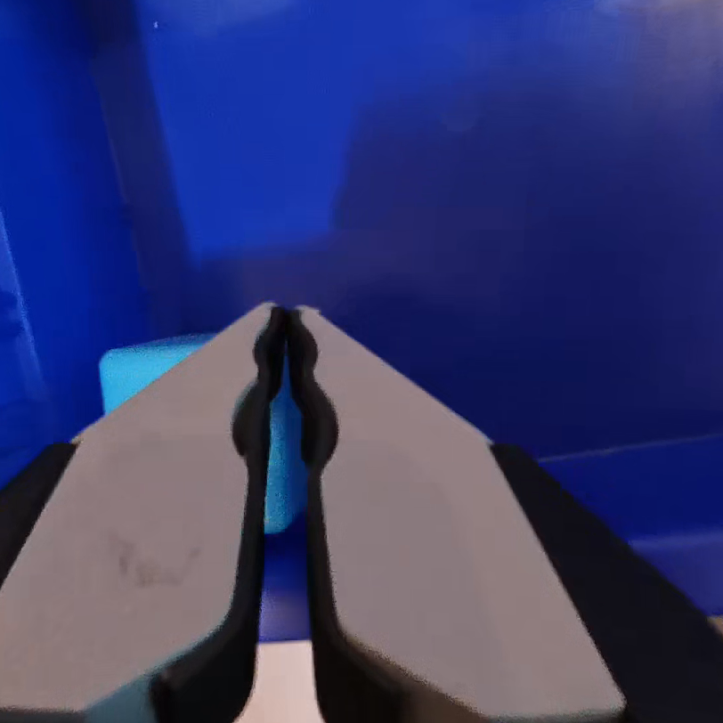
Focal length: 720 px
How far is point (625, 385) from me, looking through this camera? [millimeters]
Around 174mm.
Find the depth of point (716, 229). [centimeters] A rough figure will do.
17cm.
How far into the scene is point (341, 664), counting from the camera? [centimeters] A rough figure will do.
Its depth is about 7cm.
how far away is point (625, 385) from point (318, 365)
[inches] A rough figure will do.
Around 4in.
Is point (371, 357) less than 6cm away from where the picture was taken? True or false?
False
